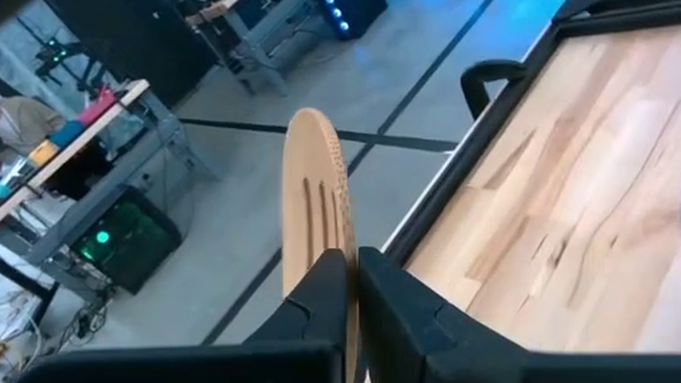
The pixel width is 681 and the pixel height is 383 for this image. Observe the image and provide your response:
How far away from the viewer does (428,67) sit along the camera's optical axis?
2740 millimetres

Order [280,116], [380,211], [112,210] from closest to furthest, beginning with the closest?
[380,211], [112,210], [280,116]

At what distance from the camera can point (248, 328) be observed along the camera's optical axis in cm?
190.2

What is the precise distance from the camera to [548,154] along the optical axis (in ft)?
1.669

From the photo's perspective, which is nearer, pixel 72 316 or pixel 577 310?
pixel 577 310

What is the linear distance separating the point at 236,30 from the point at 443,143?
2149 millimetres

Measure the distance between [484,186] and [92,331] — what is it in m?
2.848

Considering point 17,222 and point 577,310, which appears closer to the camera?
point 577,310

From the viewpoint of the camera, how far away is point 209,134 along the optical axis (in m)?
4.005

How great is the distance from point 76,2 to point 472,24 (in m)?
3.320

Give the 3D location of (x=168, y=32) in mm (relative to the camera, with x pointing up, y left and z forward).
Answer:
(1550, 1684, 4121)

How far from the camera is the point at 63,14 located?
3.599m

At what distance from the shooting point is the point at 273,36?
3.912 metres

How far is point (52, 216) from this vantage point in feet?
9.246

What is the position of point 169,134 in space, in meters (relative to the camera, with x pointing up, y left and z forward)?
(0.413, 1.230, 3.041)

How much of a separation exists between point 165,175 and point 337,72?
5.213ft

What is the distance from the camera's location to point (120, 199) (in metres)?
2.585
